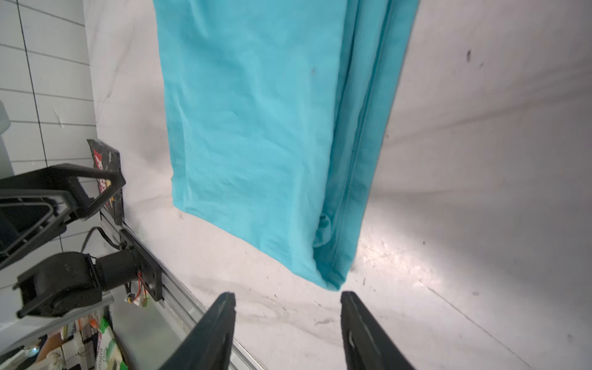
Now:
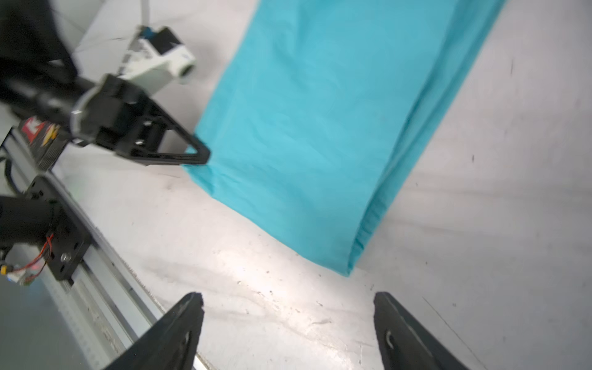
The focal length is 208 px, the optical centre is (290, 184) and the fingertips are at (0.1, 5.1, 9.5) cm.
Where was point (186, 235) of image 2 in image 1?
[205, 254]
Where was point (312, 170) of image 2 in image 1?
[275, 168]
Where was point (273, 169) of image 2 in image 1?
[240, 179]
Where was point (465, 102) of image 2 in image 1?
out of view
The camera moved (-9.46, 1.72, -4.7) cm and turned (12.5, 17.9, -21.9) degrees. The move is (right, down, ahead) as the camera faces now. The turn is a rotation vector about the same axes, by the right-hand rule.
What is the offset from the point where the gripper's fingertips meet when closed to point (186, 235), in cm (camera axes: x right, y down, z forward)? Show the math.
In image 1: (205, 254)
Lens distortion: small
Without the rotation = (205, 254) rotated by (-12.5, -17.9, 21.9) degrees = (61, 267)
Disparity in x = 61 − 186 = -125 px
Pixels from centre = 61 − 290 = -229 px
Depth = (focal length × move right − pixels from centre × move ahead) / disparity = (208 × (-9.46) − (-229) × (-4.7)) / (-125) = (-1967.68 − 1076.3) / (-125) = -3043.98 / (-125) = 24.4 cm
Right of the camera ≈ -12.2 cm
Down from the camera ≈ 5.5 cm
From the fingertips = (right, down, depth) − fingertips = (-12.2, 5.5, 24.4) − (0.1, 5.1, 9.5) = (-12.3, 0.4, 14.9) cm
Would closing now pinch that exact spot? no
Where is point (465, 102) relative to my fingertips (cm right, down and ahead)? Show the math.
In image 1: out of view, so can't triangulate
Depth by eye ≈ 19.0 cm
Right of the camera ≈ 16.0 cm
Down from the camera ≈ -7.0 cm
From the fingertips = (right, down, depth) − fingertips = (16.0, -7.0, 19.0) − (0.1, 5.1, 9.5) = (15.9, -12.1, 9.5) cm
Would closing now pinch that exact spot? no
